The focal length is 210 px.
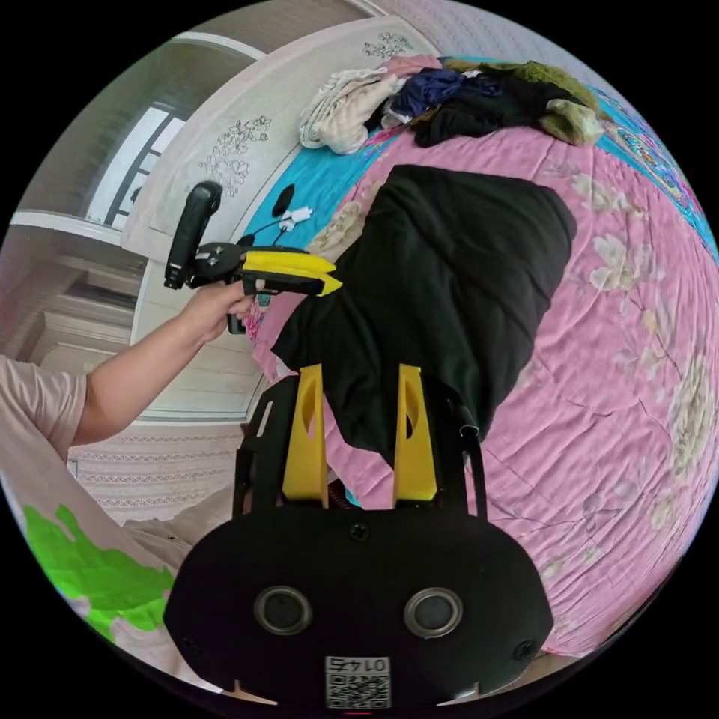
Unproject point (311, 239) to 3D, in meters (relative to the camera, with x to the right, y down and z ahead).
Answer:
(-0.140, -0.354, 0.514)

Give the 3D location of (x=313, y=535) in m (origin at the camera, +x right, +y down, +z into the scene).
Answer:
(-0.012, 0.043, 0.042)

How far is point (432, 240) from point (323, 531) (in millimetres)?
339

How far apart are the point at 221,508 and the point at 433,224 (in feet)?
2.307

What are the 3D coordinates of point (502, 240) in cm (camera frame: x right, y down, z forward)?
(19.2, -17.1, 21.7)

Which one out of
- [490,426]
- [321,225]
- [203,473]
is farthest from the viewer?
[203,473]

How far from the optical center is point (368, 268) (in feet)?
1.093

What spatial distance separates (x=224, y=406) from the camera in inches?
62.59

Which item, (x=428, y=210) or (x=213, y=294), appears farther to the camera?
(x=428, y=210)

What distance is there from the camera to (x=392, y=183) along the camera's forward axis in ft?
0.977

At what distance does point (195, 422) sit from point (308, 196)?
5.838ft

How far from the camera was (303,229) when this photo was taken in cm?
54.7

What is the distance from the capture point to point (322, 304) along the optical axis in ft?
1.193

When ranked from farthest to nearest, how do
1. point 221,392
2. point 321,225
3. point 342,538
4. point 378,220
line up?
point 221,392 → point 321,225 → point 378,220 → point 342,538

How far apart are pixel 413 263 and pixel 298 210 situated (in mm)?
503

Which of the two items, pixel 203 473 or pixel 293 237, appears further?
pixel 203 473

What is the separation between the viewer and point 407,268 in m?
0.289

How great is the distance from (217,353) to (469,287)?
155.3 cm

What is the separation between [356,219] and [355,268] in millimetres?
188

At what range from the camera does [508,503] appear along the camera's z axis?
20.5cm

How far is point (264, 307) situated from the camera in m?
0.589

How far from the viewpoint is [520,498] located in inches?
7.82

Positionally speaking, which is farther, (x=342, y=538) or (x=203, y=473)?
(x=203, y=473)
